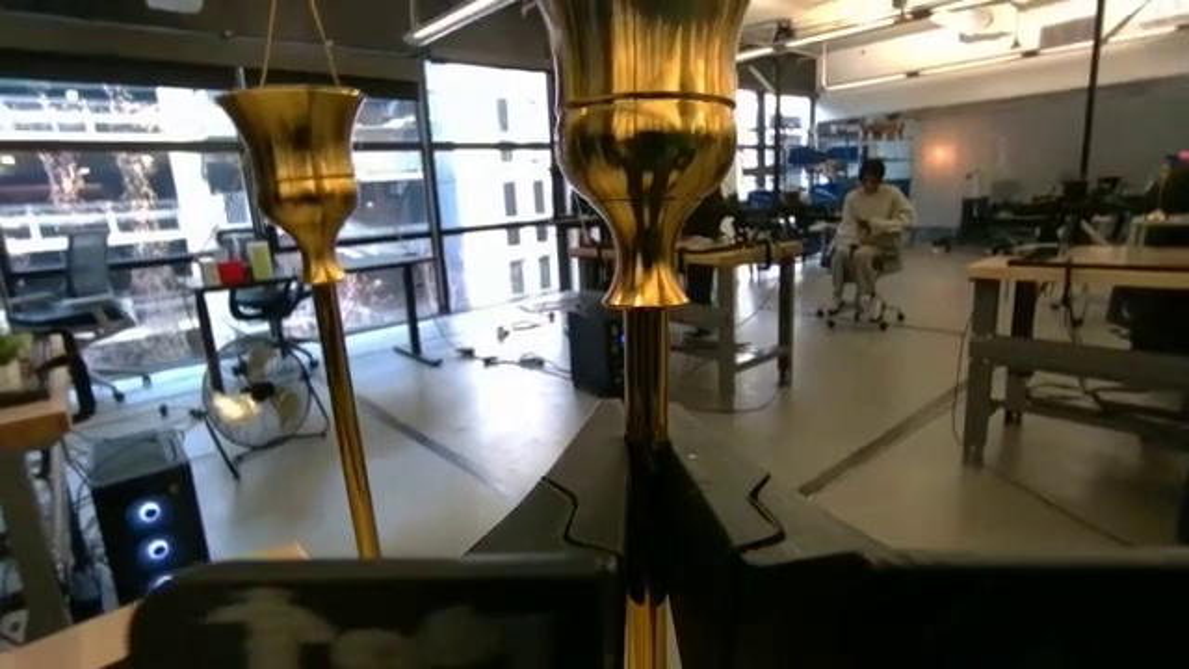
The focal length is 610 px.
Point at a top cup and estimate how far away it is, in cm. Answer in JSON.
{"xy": [643, 168], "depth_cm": 8.1}
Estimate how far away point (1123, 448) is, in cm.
251.3
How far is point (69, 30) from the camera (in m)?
3.888
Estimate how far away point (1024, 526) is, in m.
2.033
